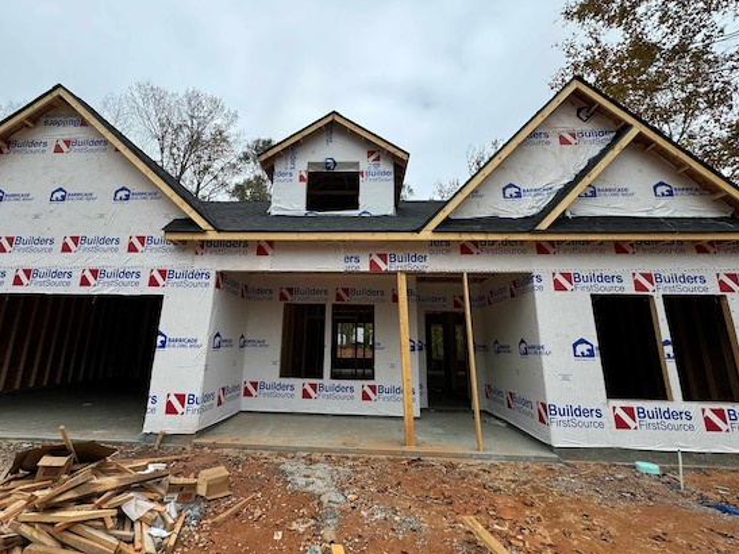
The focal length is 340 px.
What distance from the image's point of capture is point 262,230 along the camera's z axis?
6107mm

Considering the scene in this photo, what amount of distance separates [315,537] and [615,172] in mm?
7721

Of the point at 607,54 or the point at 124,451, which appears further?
the point at 607,54

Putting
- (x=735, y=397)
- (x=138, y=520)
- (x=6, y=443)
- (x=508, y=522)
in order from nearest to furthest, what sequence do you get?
1. (x=138, y=520)
2. (x=508, y=522)
3. (x=6, y=443)
4. (x=735, y=397)

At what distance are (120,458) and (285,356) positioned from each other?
3641 mm

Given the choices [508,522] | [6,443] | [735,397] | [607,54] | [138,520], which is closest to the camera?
[138,520]

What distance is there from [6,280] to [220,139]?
1636 centimetres

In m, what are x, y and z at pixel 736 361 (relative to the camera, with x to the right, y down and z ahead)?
(5.94, 1.34, 6.06)

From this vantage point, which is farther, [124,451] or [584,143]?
[584,143]

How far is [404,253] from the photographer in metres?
6.40

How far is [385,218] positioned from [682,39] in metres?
11.4

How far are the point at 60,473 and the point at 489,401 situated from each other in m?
7.82

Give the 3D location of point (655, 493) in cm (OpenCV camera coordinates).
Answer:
(368, 278, 486)

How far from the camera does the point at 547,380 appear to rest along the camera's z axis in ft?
19.7

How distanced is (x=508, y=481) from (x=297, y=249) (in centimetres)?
487

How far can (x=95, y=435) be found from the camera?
575cm

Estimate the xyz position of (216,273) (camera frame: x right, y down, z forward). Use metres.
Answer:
(-2.92, -0.09, 6.23)

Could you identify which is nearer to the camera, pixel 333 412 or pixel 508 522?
pixel 508 522

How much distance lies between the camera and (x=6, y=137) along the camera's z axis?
645 cm

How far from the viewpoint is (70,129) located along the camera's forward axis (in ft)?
21.5

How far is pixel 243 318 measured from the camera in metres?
7.75

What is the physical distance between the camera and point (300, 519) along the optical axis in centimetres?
367

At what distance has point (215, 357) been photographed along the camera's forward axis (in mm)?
6364
